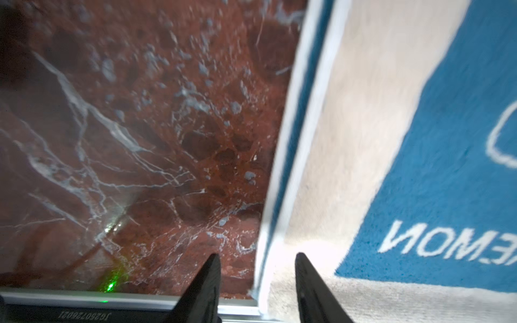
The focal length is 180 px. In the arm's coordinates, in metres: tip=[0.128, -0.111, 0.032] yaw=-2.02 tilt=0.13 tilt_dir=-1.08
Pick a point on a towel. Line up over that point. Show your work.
Towel: pixel (399, 219)
Going straight down, the gripper lands at: (252, 227)
Gap right in the image: about 0.090 m
Gap up in the image: about 0.009 m
Image right, in the arm's axes = (cos(yaw), sin(yaw)) = (cos(-2.02), sin(-2.02)) = (-0.434, -0.901)
Image up, in the arm's axes = (-sin(yaw), cos(yaw)) = (0.901, -0.434)
Move = gap right * image right + gap up * image up = 0.090 * (-0.434, -0.901) + 0.009 * (0.901, -0.434) = (-0.031, -0.085) m
Target = tip + move = (0.128, -0.111) + (-0.031, -0.085) = (0.097, -0.196) m
Length of the move = sqrt((-0.031)^2 + (-0.085)^2) = 0.090 m
Lined up before the move (within 0.02 m)? 0.090 >= 0.02, so no
